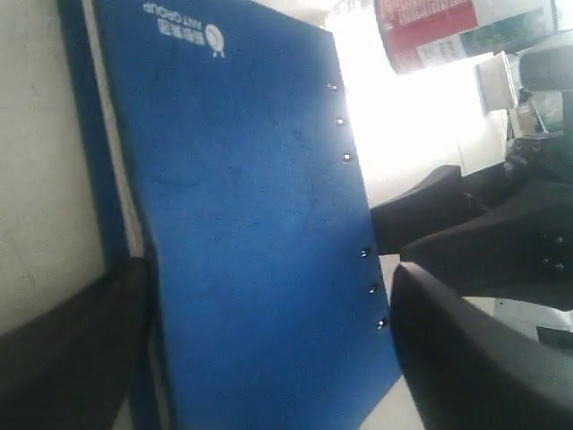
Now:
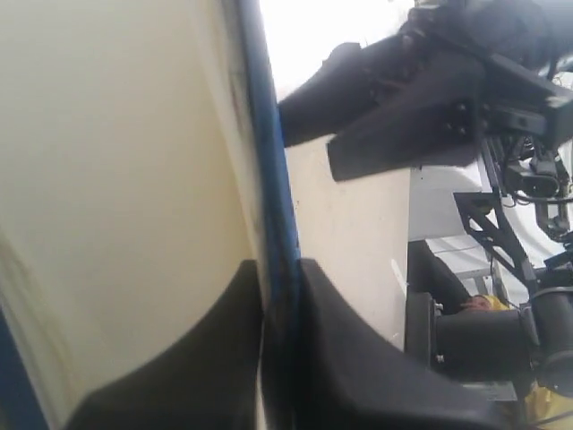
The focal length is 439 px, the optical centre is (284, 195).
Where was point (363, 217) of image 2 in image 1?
hidden
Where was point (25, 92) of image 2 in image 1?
hidden
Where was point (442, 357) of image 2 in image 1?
out of view
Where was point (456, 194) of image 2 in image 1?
[539, 328]
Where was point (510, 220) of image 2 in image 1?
out of view
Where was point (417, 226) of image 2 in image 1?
hidden
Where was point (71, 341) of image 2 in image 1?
out of view
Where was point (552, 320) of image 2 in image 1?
out of view
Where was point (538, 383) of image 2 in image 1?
out of view
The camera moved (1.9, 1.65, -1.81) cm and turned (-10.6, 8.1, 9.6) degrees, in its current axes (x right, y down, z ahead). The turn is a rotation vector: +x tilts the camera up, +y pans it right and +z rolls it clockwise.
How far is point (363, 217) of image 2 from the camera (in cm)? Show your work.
Same point in image 1: hidden, so can't triangulate
Estimated depth ≈ 43.3 cm
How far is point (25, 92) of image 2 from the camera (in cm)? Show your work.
Same point in image 1: hidden, so can't triangulate
Estimated depth ≈ 15.2 cm
